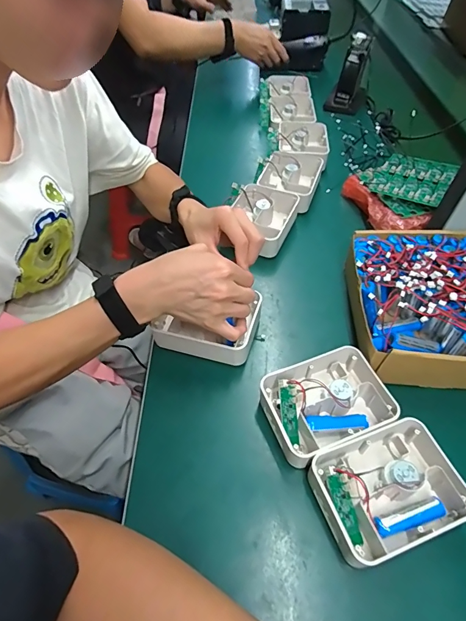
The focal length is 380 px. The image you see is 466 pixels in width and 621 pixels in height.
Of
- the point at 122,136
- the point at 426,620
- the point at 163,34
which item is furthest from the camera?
the point at 163,34

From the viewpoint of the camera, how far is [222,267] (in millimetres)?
402

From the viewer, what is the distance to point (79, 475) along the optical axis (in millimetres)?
579

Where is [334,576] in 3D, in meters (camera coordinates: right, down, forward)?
(0.092, 0.242, 0.344)

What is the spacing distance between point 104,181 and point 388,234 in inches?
19.23

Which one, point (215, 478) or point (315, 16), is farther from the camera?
point (315, 16)

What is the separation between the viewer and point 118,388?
68.3 cm

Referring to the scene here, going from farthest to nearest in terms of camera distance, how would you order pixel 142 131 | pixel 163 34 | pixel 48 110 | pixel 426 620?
pixel 142 131
pixel 163 34
pixel 48 110
pixel 426 620

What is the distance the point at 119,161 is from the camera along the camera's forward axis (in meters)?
0.635

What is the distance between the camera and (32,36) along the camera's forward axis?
0.335 metres

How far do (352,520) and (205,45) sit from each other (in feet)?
3.385

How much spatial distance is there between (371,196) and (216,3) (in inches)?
37.20

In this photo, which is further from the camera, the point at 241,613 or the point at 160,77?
the point at 160,77

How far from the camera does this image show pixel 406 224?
59.0 cm

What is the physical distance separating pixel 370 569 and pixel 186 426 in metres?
0.222

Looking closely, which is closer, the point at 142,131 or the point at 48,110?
the point at 48,110

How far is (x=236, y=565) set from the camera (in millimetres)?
360

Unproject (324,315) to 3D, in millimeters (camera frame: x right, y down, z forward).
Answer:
(131, 7, 546)

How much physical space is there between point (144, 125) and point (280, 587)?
121.5 cm

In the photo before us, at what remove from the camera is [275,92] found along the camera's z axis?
909 mm

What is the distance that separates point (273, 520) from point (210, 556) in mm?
69

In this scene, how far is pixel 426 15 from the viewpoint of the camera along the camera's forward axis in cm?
144.3

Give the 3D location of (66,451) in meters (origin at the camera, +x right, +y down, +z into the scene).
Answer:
(-0.255, 0.217, 0.583)
